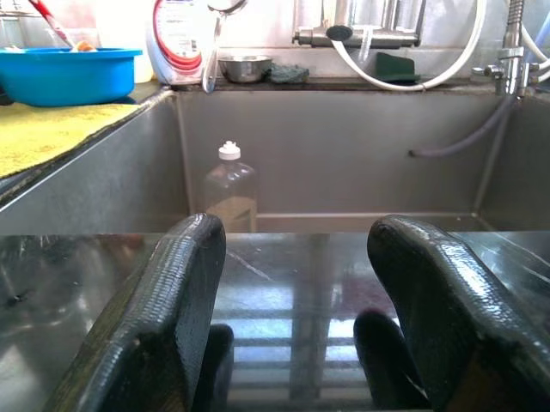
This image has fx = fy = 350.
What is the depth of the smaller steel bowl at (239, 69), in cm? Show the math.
True size ~ 7.4 cm
Edge pixels: (220, 69), (270, 69)
Size in pixels = 270 - 220 = 50 px
Depth = focal length * true size / size in pixels = 350 * 7.4 / 50 = 51.8 cm
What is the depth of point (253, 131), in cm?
54.0
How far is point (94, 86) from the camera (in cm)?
37.1
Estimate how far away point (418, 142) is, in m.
0.553
